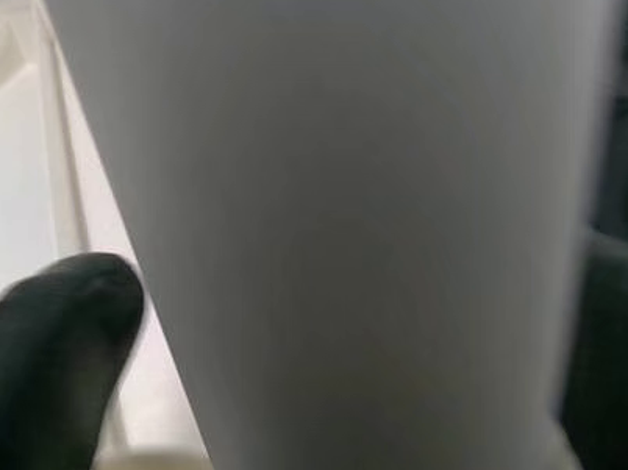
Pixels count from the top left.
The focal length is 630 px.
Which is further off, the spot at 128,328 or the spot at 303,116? the spot at 128,328
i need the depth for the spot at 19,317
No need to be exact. 71mm
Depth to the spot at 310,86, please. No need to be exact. 55mm
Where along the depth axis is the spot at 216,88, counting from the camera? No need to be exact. 58mm
